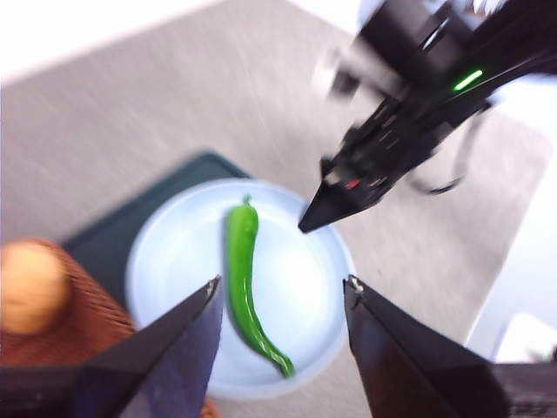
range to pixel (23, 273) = 36.2 centimeters
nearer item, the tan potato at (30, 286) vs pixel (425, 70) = pixel (425, 70)
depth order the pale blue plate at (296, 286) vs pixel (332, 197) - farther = the pale blue plate at (296, 286)
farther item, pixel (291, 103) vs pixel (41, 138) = pixel (291, 103)
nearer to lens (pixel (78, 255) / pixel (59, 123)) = pixel (78, 255)
